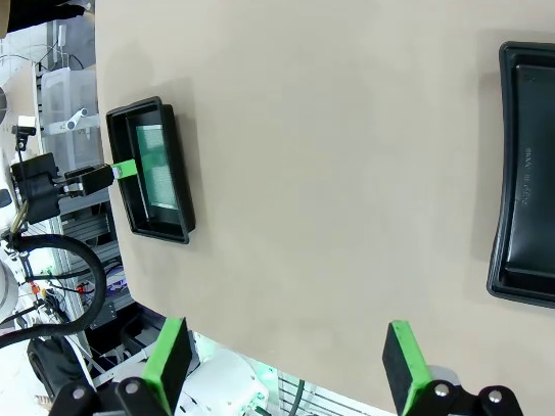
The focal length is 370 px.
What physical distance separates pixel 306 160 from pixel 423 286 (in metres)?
0.17

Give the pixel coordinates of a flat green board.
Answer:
(159,171)

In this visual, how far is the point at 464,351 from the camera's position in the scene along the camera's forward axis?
300 millimetres

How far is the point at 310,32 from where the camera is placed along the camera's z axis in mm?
319

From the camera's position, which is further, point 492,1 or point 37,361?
point 37,361

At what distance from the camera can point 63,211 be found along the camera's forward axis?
1.44 meters

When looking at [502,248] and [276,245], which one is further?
[276,245]

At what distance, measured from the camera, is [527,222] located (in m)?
0.24

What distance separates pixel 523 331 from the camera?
0.26 metres

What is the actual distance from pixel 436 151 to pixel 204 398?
603 millimetres

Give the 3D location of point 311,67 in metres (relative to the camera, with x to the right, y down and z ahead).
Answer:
(0.031, -0.133, 0.329)

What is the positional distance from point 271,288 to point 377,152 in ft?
0.69

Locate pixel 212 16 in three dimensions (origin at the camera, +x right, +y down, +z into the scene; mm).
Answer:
(-76, -222, 381)

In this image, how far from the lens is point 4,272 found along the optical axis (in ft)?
1.31

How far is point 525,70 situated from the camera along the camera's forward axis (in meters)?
0.22

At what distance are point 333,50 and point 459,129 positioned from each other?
0.13 metres

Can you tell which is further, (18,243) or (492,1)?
(18,243)

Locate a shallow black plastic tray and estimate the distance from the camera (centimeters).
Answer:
(185, 196), 45.8 centimeters

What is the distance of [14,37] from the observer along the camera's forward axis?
2.21 metres
